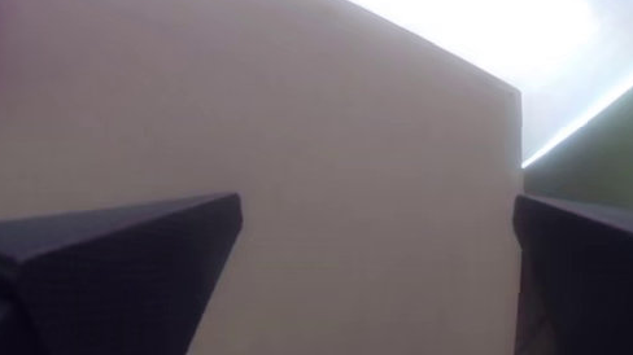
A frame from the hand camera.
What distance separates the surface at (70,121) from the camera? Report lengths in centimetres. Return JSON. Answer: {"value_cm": 37}
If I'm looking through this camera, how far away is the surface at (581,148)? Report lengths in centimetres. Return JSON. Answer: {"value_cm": 93}
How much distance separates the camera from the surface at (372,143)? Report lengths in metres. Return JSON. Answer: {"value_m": 0.48}
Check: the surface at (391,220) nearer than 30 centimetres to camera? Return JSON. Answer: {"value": false}
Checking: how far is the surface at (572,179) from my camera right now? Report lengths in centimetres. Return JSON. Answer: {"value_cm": 104}
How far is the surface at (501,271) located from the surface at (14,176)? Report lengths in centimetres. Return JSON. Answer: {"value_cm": 49}
